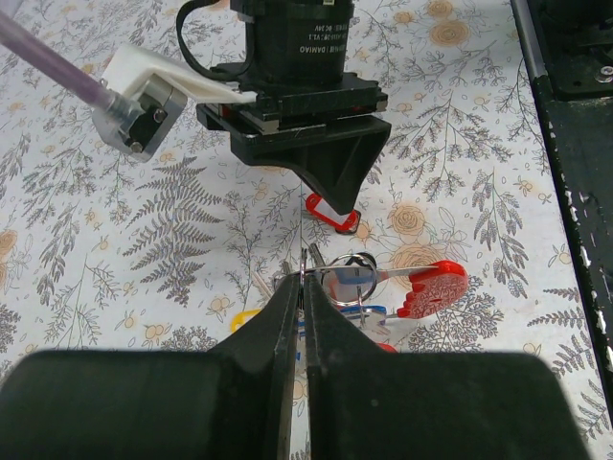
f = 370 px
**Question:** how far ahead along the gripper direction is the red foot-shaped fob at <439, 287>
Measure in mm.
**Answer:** 12 mm

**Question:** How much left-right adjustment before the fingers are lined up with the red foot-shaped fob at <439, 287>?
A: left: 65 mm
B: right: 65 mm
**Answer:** B

